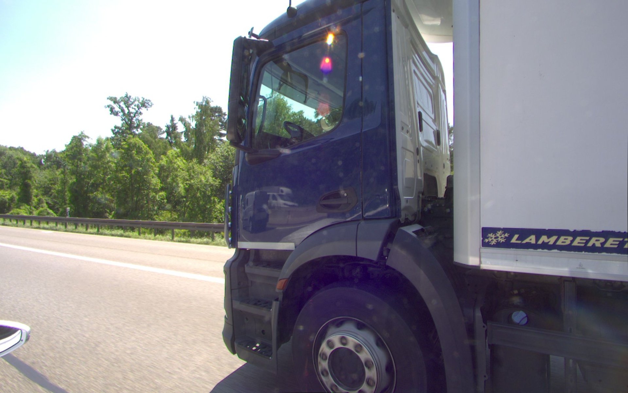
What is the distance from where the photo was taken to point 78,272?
23.5ft

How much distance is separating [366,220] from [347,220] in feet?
0.46

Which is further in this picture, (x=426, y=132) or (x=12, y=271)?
(x=12, y=271)

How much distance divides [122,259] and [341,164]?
29.2 ft

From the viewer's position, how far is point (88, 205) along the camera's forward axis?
41.1m

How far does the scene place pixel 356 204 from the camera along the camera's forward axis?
2068 millimetres

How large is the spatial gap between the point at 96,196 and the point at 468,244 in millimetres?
48223

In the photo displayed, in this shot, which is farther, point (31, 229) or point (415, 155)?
point (31, 229)

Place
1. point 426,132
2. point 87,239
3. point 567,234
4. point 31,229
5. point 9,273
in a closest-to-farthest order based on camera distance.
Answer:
point 567,234 < point 426,132 < point 9,273 < point 87,239 < point 31,229

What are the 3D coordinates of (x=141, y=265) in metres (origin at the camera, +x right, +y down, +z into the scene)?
(-4.35, 1.51, 8.09)

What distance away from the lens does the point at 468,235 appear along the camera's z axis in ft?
7.75

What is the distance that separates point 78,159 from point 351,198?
4835 cm

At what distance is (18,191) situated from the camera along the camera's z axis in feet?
174

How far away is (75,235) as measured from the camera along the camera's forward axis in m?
15.8

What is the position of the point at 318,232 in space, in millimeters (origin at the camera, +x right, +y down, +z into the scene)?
(29, 199, 2220)

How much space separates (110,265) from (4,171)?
72.5 meters

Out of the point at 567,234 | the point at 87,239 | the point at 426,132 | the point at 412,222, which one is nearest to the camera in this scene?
the point at 567,234

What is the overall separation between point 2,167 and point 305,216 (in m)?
83.2

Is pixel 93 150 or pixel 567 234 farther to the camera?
pixel 93 150

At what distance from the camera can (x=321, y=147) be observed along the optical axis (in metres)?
2.27

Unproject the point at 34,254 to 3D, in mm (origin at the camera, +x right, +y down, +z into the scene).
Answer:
(-8490, 1524, 9728)

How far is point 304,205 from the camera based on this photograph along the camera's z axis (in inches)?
90.4

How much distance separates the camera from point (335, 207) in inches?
83.7
